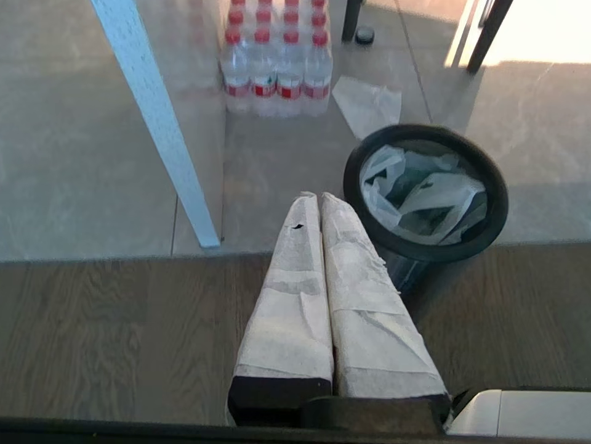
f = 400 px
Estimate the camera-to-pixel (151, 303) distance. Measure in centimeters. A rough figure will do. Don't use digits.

Seventy-eight centimetres

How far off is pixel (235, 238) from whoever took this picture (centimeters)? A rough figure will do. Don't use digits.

Eighty-seven centimetres

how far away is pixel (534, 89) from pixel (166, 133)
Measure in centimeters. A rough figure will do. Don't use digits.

One hundred two centimetres

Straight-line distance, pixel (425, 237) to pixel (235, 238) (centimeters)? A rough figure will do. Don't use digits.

Forty-six centimetres

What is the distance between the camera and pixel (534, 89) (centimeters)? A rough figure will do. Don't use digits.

One hundred ten centimetres

